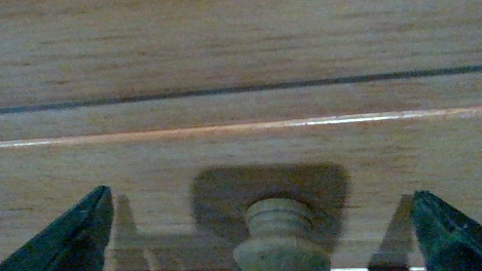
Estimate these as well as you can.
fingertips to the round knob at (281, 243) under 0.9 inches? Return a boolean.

true

